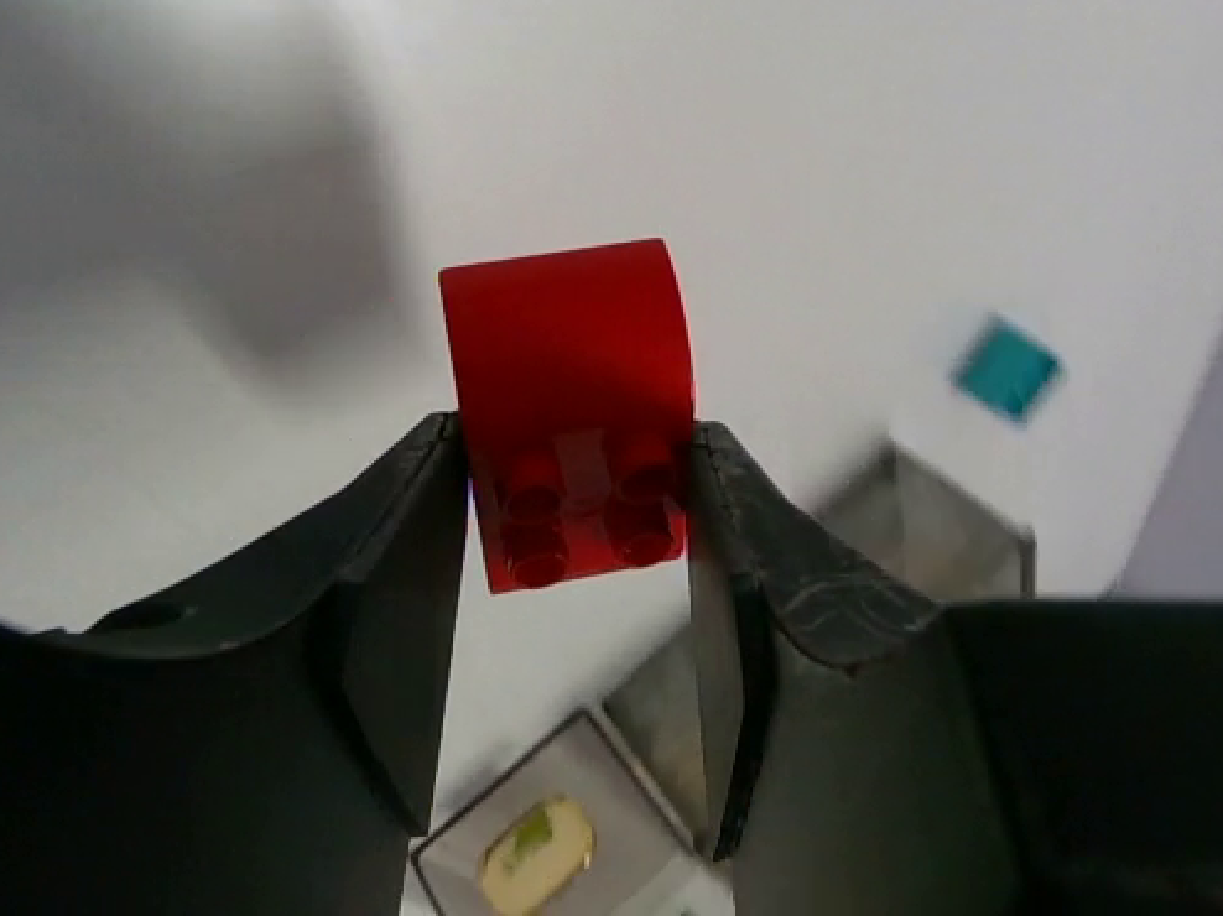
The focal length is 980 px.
1. What is the longest measurement of the red lego near (568, 340) (m)?
0.049 m
2. What would you say the width of the red lego near (568, 340) is (m)?
0.032 m
3. depth of the red lego near (568, 340)
(Unit: m)
0.132 m
